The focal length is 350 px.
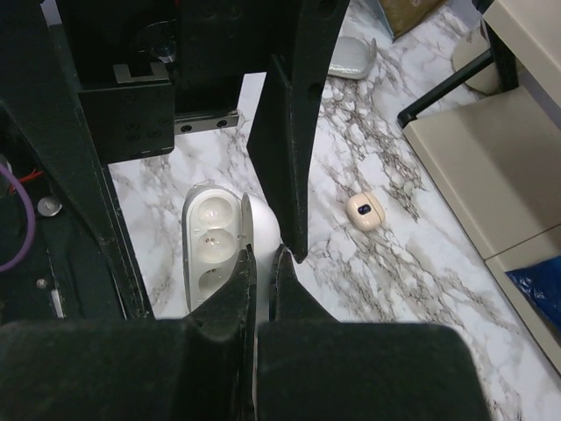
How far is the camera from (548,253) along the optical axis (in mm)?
469

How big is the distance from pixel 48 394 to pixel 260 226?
0.111 meters

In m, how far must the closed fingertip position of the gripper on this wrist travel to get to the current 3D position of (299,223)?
0.024

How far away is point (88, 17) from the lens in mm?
124

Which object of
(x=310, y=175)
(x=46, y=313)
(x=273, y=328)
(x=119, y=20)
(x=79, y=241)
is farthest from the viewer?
(x=310, y=175)

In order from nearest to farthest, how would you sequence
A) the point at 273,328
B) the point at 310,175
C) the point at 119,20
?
the point at 273,328
the point at 119,20
the point at 310,175

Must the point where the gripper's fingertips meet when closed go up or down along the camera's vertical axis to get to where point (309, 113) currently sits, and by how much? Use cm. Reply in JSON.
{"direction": "up", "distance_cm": 6.2}

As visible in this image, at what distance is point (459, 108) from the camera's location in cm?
55.6

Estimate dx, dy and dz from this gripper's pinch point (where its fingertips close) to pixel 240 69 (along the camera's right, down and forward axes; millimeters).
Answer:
(-13, -83, 4)

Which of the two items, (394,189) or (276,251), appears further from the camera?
(394,189)

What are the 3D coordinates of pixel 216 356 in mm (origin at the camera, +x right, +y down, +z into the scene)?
(-9, 19, 46)

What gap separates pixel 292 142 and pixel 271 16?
1.97 inches

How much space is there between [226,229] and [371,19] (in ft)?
2.172

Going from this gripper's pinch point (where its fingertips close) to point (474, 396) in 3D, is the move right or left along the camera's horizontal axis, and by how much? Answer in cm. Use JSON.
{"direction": "right", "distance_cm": 2.3}

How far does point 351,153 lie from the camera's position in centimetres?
53.3

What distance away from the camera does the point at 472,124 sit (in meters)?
0.546

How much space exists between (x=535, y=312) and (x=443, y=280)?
0.371 feet

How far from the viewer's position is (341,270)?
46.0 cm

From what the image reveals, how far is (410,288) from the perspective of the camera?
459 mm

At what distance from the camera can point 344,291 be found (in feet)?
1.474

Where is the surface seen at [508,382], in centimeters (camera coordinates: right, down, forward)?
(28.2, 21.3, 42.5)

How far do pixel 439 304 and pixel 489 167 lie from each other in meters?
0.226

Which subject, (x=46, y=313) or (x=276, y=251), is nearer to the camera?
(x=276, y=251)

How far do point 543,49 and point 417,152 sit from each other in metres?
0.223

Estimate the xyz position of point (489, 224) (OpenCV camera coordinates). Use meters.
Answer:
(0.290, 0.016, 0.479)

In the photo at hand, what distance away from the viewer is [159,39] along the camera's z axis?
140 mm
